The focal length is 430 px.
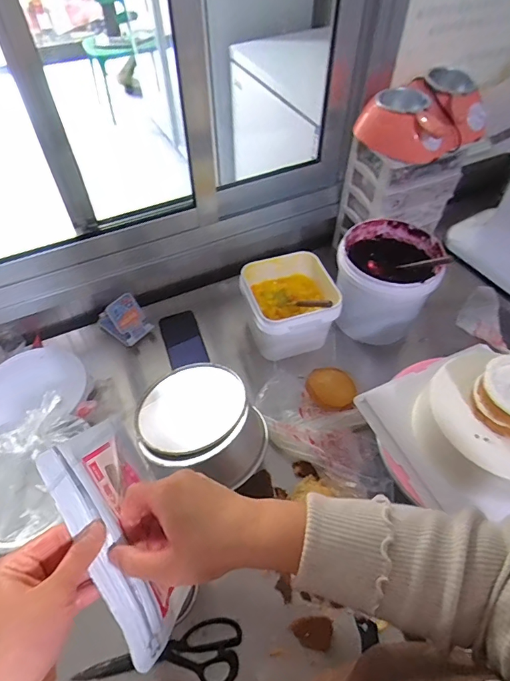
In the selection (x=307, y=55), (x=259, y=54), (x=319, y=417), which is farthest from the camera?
(x=259, y=54)

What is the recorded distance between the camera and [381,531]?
339 millimetres

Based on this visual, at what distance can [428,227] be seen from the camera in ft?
3.255

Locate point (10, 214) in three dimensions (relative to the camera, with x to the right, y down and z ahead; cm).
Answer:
(-126.9, -65.1, 223.5)

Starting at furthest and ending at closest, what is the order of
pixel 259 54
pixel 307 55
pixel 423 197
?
1. pixel 259 54
2. pixel 307 55
3. pixel 423 197

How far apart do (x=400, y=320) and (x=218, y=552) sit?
0.656 metres

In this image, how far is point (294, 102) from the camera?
1.571 meters

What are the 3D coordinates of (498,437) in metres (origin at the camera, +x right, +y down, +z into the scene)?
(0.313, 0.125, 0.555)

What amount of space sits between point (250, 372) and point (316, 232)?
0.390 m

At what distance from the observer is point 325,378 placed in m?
0.841

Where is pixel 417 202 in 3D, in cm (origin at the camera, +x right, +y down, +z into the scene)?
(34.8, -29.5, 92.4)

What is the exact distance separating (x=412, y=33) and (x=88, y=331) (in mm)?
943

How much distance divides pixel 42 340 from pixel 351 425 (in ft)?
2.197

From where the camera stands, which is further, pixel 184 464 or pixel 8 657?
pixel 184 464

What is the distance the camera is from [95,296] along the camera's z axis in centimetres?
93.4

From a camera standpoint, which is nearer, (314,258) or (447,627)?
(447,627)

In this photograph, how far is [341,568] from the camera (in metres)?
0.329

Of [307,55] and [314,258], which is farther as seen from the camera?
[307,55]

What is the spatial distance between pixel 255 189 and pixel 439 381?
842mm

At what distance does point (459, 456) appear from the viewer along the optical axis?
0.553 meters

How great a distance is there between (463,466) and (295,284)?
0.489 metres

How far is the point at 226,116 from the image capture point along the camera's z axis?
78.88 inches

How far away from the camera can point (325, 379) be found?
84.2 centimetres
